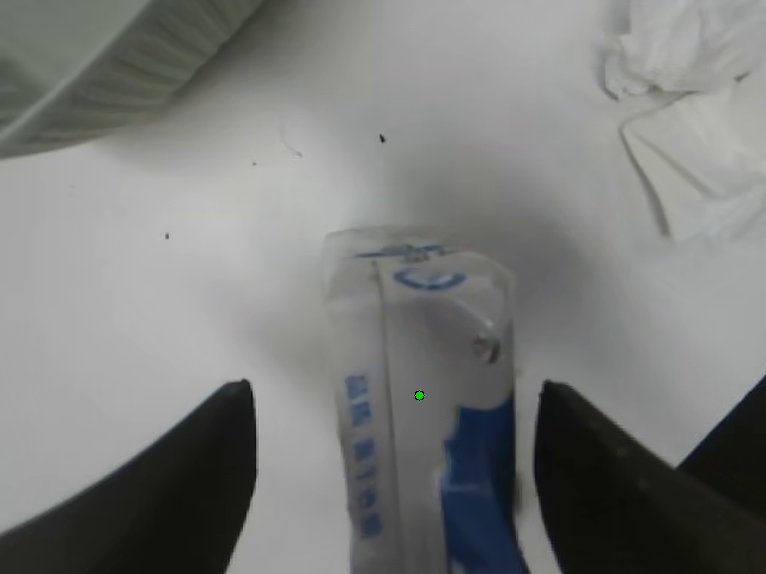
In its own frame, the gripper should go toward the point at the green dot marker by 0.2 inches right and 0.5 inches up.
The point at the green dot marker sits 4.2 inches from the camera.
